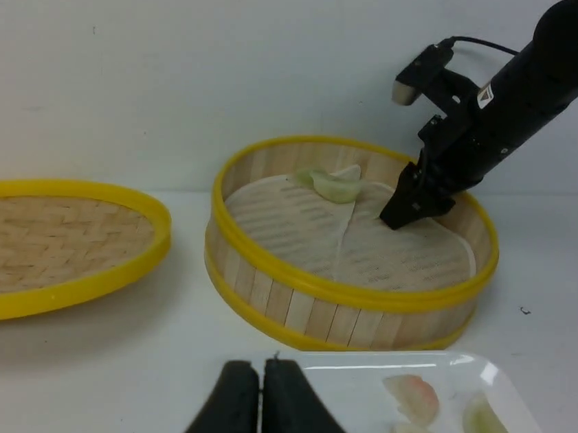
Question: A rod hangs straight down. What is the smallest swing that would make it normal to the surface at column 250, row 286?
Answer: 87 deg

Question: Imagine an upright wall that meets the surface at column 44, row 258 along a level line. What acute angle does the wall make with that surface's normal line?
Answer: 20 deg

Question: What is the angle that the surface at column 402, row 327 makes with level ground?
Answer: 88 deg

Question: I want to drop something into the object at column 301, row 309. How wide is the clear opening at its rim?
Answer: 248 mm

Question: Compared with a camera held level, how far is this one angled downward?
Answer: 32 deg

